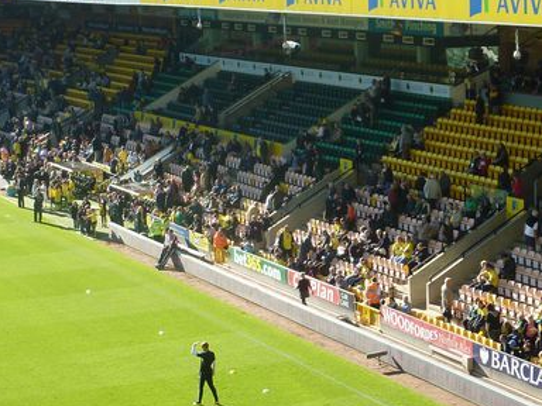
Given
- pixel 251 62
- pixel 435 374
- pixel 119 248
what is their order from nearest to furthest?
pixel 435 374
pixel 119 248
pixel 251 62

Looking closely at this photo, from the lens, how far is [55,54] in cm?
6371

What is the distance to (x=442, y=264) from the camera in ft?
103

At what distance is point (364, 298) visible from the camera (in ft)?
101

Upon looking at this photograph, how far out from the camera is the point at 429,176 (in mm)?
35063

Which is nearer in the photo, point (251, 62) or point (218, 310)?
point (218, 310)

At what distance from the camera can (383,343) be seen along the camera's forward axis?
2852 centimetres

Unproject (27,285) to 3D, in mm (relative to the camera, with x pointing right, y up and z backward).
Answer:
(-5989, -2038, -35927)

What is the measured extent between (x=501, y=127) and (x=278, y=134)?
9.70 metres

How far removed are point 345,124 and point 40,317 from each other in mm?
12522

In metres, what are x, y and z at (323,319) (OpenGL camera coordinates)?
(1.13, -2.48, -30.70)

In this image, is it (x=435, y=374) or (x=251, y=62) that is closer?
(x=435, y=374)

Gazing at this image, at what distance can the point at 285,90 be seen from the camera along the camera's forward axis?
154 feet

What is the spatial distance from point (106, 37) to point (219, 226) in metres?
25.5

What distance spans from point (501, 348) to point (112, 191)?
20323mm

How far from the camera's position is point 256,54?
164ft

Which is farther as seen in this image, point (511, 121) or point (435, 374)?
point (511, 121)

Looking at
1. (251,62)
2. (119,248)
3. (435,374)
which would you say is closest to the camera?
(435,374)

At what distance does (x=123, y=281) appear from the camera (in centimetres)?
3623

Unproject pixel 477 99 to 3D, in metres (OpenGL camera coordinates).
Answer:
(5.40, 2.71, -37.48)

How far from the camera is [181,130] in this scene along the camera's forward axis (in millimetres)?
47204

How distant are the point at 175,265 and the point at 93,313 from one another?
512 cm

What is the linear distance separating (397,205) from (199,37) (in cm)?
2224
